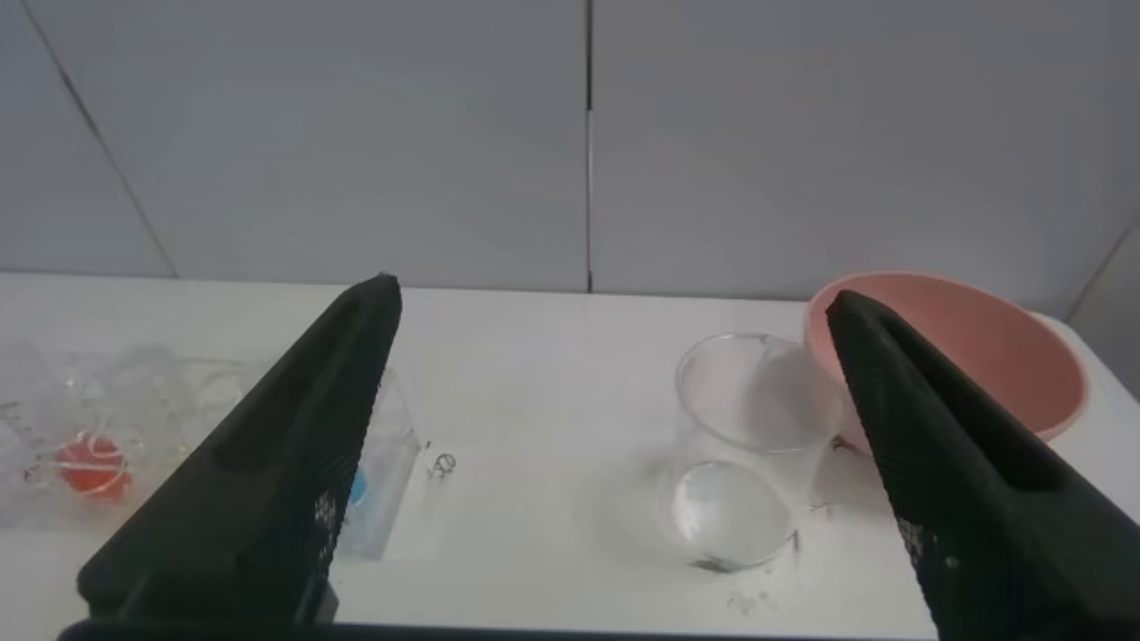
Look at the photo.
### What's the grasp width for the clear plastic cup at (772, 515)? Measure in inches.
2.6 in

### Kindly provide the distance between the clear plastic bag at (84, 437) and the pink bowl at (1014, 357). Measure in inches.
24.3 in

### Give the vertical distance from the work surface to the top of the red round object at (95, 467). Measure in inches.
0.9 in

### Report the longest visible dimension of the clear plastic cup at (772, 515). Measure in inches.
5.0 in

